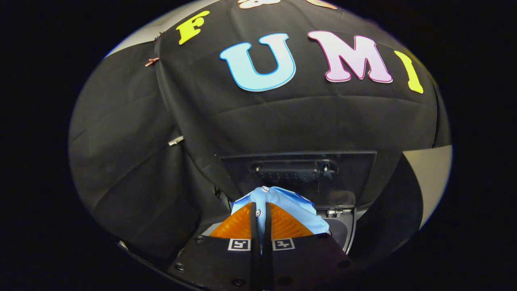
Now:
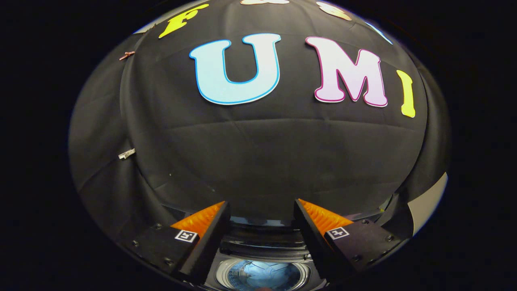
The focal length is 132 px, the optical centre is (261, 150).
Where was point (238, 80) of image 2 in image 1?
[264, 72]
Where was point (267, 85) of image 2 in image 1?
[287, 73]
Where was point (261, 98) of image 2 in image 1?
[285, 83]
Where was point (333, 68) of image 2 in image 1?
[336, 54]
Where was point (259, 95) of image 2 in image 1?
[283, 82]
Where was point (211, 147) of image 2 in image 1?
[252, 125]
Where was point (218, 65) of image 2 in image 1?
[246, 62]
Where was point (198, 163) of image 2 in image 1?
[241, 140]
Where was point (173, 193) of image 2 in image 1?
[218, 171]
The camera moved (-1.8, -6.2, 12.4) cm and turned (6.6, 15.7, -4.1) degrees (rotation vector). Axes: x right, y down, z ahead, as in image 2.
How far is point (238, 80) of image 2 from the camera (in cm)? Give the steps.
Same point in image 1: (264, 72)
Lens distortion: too large to triangulate
Depth ~ 35.3 cm
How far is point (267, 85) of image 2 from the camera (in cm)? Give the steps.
Same point in image 1: (287, 73)
Lens distortion: too large to triangulate
Depth ~ 35.9 cm
